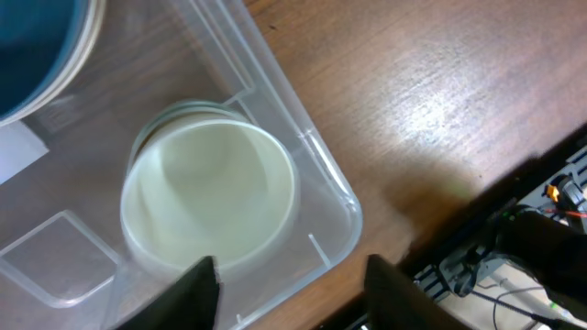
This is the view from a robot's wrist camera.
forward reach from the fingertips to the container near (180, 50) - 0.178 m
the container near (180, 50) alignment move from the gripper's centerline - left 0.089 m, then up 0.051 m
